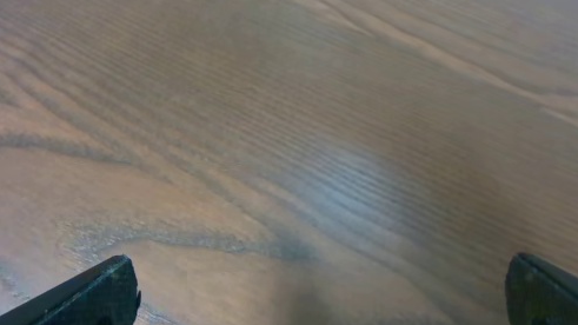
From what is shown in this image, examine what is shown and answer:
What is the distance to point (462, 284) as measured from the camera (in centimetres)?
20.0

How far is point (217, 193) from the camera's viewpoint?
8.37 inches

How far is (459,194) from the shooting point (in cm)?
22.7

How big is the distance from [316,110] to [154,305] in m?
0.144

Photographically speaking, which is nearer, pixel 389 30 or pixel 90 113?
pixel 90 113

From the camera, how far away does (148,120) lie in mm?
232

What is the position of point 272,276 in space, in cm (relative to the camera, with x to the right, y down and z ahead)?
(-0.8, 5.6, 19.3)

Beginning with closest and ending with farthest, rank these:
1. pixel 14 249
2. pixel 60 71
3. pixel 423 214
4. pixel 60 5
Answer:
1. pixel 14 249
2. pixel 423 214
3. pixel 60 71
4. pixel 60 5

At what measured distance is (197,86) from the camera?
248 millimetres

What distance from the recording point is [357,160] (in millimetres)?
232

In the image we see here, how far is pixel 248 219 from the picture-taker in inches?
8.16

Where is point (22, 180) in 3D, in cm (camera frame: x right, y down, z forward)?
(-13.7, 0.9, 20.6)

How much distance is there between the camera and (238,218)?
0.678ft

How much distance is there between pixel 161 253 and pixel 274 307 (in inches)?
2.42

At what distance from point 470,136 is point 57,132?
25.5cm

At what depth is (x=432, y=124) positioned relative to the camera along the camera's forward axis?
9.94 inches

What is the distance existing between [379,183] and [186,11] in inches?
7.39

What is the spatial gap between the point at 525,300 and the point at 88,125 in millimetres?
227

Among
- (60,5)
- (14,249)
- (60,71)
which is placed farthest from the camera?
(60,5)

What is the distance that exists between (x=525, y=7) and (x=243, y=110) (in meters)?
0.289

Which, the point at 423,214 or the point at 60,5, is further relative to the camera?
the point at 60,5

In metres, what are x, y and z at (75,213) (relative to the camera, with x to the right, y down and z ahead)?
(-0.107, 0.025, 0.200)
